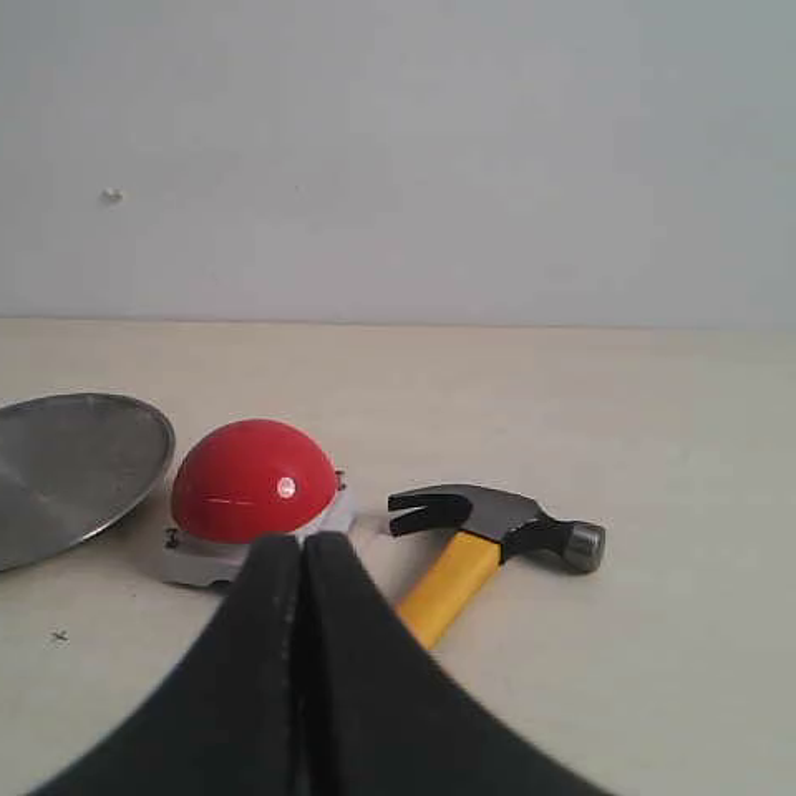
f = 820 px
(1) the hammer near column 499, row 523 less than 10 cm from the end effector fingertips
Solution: no
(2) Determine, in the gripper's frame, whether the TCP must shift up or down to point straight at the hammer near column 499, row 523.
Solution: down
